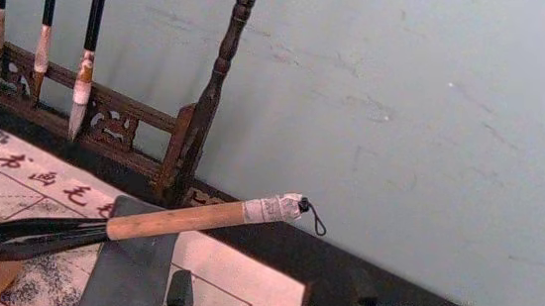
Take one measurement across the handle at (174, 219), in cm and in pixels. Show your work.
Actual size ≈ 11.1 cm
Edge pixels: (107, 227), (298, 206)
Size in pixels = √((298 − 107)² + (227 − 206)²) = 192 px
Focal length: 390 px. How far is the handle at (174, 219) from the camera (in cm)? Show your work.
Distance from the camera = focal length × actual size ÷ size in pixels = 390 × 11.1 ÷ 192 = 22.5 cm
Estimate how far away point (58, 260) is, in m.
0.287
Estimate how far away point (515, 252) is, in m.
0.394
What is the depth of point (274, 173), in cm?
43.8
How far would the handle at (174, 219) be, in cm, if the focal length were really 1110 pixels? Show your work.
Distance from the camera = focal length × actual size ÷ size in pixels = 1110 × 11.1 ÷ 192 = 64.2 cm
